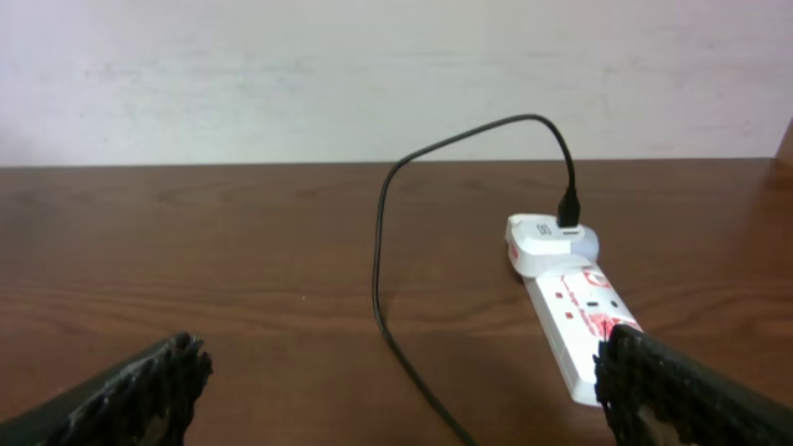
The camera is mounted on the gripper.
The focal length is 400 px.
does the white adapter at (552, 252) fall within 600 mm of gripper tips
Yes
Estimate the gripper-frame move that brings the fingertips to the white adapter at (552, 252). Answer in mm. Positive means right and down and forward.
128, 87, 216
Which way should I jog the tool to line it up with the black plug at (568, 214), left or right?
right
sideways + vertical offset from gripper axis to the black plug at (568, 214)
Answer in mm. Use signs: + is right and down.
146, 64
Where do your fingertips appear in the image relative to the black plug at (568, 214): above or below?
Below
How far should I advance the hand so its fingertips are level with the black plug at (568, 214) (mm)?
238
